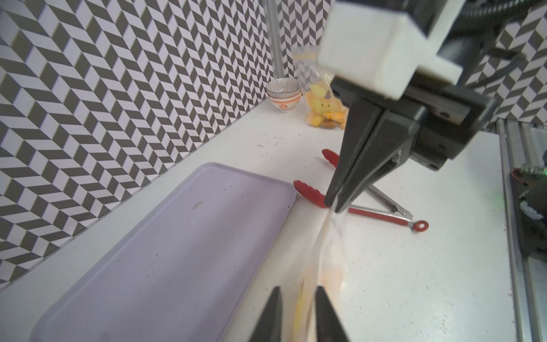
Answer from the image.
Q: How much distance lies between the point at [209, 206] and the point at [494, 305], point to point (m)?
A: It's about 0.458 m.
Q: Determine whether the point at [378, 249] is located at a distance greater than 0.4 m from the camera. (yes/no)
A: No
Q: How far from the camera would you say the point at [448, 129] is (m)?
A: Estimated at 0.127 m.
